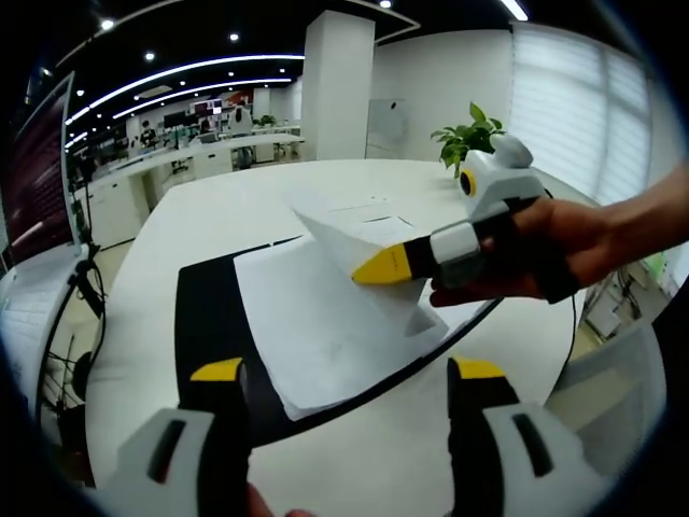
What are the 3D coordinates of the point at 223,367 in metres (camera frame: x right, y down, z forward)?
(-0.057, 0.050, 0.084)

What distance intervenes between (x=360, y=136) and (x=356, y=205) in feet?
8.908

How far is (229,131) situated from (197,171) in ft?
7.717

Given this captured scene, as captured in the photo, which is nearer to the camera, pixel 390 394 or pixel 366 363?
pixel 390 394

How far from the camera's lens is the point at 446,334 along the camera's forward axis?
0.819 ft

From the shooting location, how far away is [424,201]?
66.2 cm

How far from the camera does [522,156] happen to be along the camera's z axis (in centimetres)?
13.3

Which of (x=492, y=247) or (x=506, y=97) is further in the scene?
(x=506, y=97)

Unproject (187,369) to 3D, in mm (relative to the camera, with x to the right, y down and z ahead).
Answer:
(-184, 128, 190)

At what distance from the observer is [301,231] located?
1.496 ft

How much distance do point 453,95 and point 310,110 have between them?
181.2 centimetres

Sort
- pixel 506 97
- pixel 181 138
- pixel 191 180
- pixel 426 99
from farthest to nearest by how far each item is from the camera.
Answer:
pixel 181 138, pixel 191 180, pixel 426 99, pixel 506 97

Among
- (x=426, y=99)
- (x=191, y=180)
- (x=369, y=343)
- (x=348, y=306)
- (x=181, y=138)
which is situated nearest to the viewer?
(x=369, y=343)

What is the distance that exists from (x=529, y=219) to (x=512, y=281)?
0.171 ft

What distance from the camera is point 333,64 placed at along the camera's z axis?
6.502 ft

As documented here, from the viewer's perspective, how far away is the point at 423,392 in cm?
19.8

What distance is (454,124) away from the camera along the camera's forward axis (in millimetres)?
2129

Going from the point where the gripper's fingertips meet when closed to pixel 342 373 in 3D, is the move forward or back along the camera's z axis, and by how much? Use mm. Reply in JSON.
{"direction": "forward", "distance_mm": 97}

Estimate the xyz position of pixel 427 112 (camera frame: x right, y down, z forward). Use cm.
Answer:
(104.2, -188.5, 235.9)

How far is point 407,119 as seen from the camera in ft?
8.722

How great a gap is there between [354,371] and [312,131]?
2946mm

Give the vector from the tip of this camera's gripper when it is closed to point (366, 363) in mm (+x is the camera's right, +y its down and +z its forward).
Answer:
(17, 53, 107)

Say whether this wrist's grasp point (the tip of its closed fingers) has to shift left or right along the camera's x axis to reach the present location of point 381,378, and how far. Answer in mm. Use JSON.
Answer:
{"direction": "right", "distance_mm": 32}

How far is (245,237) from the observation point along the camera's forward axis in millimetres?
428

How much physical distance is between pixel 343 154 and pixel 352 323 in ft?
9.802

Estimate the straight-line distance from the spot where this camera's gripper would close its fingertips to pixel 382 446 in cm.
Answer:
12.1

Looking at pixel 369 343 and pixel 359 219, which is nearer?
pixel 369 343
